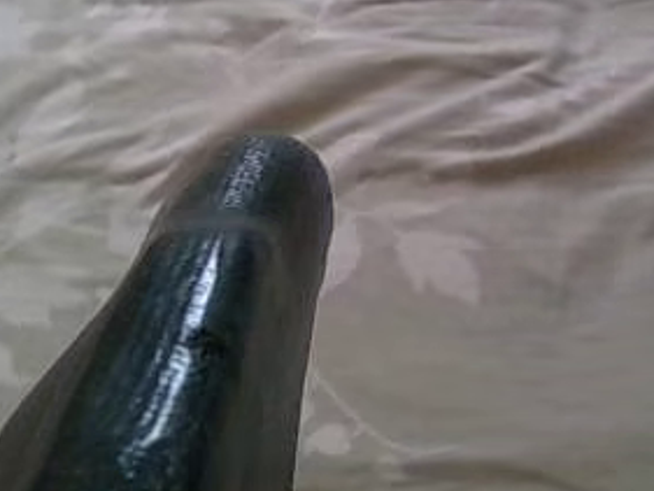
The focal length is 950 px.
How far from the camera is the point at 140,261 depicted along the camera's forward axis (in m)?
0.08

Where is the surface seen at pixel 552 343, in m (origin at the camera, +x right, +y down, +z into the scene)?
(0.084, 0.037, 0.348)

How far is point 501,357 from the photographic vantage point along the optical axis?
347 millimetres

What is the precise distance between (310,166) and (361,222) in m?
0.29

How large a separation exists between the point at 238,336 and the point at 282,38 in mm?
422

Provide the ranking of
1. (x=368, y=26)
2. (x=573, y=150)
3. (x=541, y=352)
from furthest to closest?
(x=368, y=26), (x=573, y=150), (x=541, y=352)

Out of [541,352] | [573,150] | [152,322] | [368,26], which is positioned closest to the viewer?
[152,322]

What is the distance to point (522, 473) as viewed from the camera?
318mm

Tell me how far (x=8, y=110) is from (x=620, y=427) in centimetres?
31.0

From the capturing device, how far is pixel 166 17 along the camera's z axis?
49.3 cm

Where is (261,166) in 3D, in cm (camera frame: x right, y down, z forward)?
(-0.7, -0.8, 9.7)

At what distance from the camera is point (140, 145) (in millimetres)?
435

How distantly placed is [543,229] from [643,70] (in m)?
0.12

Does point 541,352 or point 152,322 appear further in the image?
point 541,352

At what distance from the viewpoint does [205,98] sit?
45.0 centimetres

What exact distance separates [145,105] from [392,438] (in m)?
0.21

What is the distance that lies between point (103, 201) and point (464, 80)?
0.17 m

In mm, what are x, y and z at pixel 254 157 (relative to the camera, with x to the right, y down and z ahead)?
(-7, -9, 99)

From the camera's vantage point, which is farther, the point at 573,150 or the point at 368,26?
the point at 368,26

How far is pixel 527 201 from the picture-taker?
39.3 cm

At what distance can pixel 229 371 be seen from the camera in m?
0.07

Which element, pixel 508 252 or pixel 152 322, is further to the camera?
pixel 508 252

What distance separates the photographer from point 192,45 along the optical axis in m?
0.48
